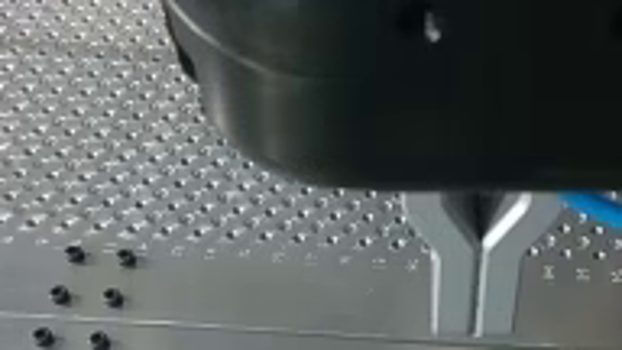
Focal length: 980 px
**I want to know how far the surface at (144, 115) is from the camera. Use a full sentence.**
The surface at (144, 115) is at a depth of 26.6 in.

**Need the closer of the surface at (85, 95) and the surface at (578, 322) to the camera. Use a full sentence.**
In the comparison between the surface at (85, 95) and the surface at (578, 322), the closer to the camera is the surface at (578, 322).

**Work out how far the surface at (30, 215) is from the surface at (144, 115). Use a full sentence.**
The surface at (144, 115) lies at a distance from the surface at (30, 215) of about 4.2 in.

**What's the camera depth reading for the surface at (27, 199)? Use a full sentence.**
The photo places the surface at (27, 199) at a depth of 24.6 in.

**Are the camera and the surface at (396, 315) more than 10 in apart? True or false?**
true

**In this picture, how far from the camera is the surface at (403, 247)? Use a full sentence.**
In this image, the depth of the surface at (403, 247) is roughly 22.9 in.

